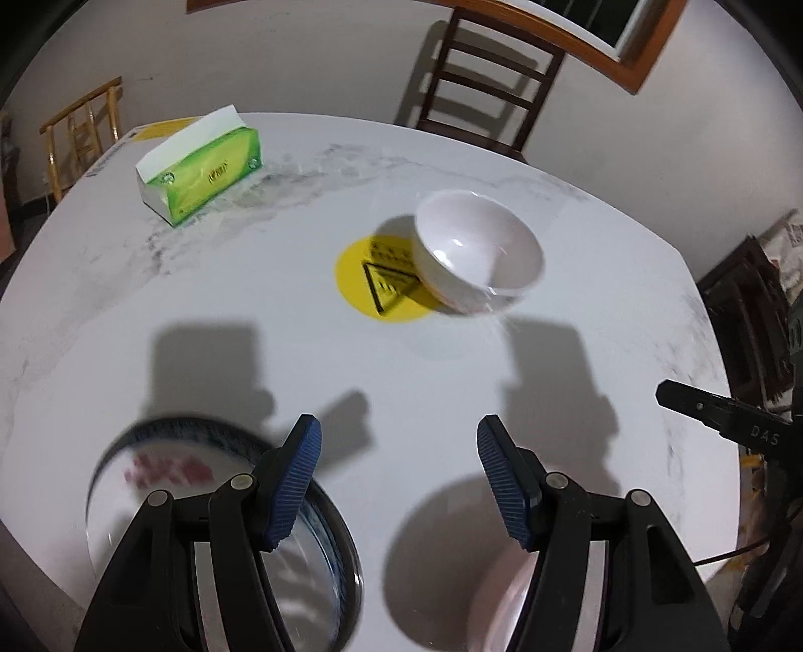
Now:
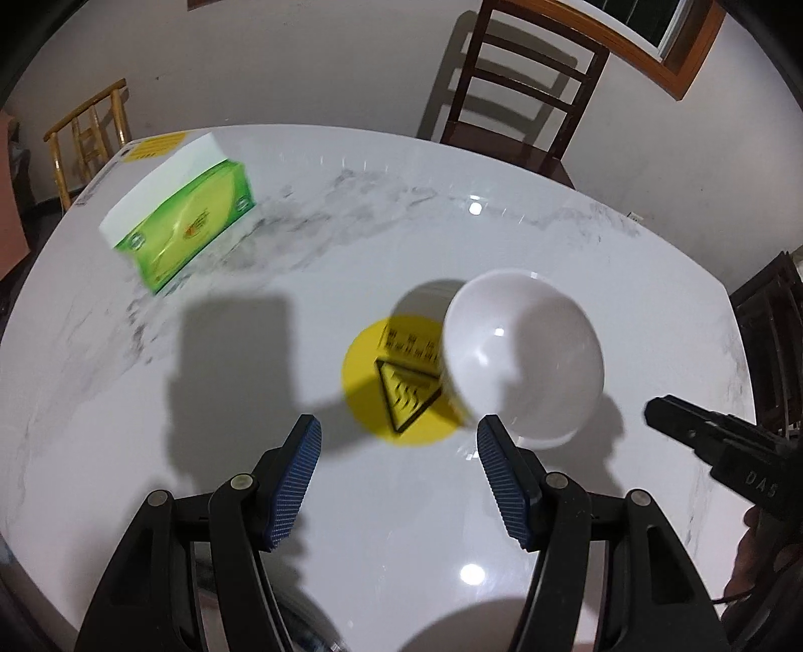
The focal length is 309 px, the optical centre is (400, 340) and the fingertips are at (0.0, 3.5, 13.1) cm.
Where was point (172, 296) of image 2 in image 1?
[191, 227]
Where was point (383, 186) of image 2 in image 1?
[364, 155]
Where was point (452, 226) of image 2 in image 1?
[422, 183]
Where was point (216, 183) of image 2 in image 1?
[235, 142]
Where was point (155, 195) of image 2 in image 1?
[185, 147]
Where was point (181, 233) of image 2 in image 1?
[206, 176]
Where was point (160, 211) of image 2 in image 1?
[189, 158]
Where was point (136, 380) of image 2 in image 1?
[153, 290]
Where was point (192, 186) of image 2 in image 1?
[217, 142]
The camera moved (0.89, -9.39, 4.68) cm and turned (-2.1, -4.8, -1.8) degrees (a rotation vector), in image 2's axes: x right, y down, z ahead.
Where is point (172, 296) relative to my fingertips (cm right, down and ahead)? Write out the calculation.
In image 1: (191, 227)
Lens distortion: too large to triangulate
Depth by eye: about 21.7 cm
Right of the camera: about -20.1 cm
Down from the camera: about -4.0 cm
From the fingertips = (right, down, depth) - fingertips = (-20.1, -4.0, 21.7) - (0.0, 3.5, 13.1) = (-20.1, -7.5, 8.6) cm
Would the fingertips close on that exact spot? no
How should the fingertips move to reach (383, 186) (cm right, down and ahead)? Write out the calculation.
In image 1: (364, 155)
Lens distortion: too large to triangulate
Depth by eye: about 29.9 cm
Right of the camera: about -1.8 cm
Down from the camera: about -16.4 cm
From the fingertips = (right, down, depth) - fingertips = (-1.8, -16.4, 29.9) - (0.0, 3.5, 13.1) = (-1.8, -19.9, 16.8) cm
Would the fingertips close on that exact spot? no
